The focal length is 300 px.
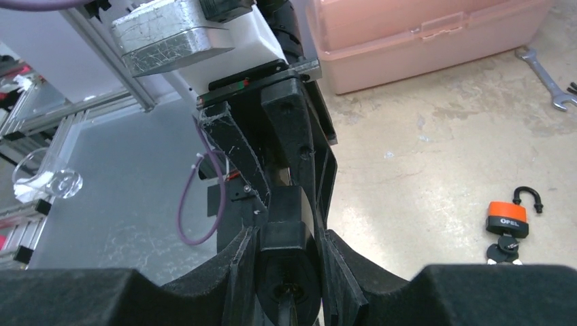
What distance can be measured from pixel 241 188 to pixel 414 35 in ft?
1.338

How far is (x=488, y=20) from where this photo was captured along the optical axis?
50.3 cm

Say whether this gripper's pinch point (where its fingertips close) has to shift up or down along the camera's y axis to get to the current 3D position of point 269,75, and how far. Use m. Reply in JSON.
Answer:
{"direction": "up", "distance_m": 0.079}

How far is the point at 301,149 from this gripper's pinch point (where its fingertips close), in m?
0.050

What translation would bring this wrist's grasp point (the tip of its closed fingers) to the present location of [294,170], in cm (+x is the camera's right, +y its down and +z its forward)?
(0.3, -2.4, 3.9)

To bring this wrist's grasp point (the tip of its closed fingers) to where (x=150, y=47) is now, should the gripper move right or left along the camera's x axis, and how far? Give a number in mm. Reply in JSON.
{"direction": "left", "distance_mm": 58}

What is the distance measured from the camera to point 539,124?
0.481 metres

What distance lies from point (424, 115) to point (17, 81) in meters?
1.437

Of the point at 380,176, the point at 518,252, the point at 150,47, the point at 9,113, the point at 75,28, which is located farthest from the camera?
the point at 9,113

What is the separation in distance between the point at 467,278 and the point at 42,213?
33.02 inches

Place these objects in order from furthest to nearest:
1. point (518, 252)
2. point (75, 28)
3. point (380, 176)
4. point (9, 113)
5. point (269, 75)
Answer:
point (9, 113), point (75, 28), point (380, 176), point (518, 252), point (269, 75)

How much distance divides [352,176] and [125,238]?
17.23 inches

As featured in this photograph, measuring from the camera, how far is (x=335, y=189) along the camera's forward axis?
508 millimetres

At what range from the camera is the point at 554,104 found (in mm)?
491

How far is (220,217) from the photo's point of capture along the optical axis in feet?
1.717

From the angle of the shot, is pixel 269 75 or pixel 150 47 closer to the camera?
pixel 150 47

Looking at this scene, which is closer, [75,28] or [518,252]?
[518,252]

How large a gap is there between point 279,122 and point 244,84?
0.030 m

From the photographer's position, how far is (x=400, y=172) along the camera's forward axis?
0.494 m

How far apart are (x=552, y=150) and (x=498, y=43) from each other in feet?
0.778

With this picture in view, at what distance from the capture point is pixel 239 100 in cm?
17.1

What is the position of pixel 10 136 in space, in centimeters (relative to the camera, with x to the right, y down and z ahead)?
(-96.2, -10.2, 99.1)

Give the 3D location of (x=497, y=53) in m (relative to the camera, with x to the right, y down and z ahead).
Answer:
(0.410, -0.229, 0.588)

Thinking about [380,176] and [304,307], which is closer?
[304,307]

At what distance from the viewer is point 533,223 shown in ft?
1.312

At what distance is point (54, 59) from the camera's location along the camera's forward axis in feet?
2.572

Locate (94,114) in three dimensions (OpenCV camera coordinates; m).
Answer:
(-0.568, -0.150, 0.832)
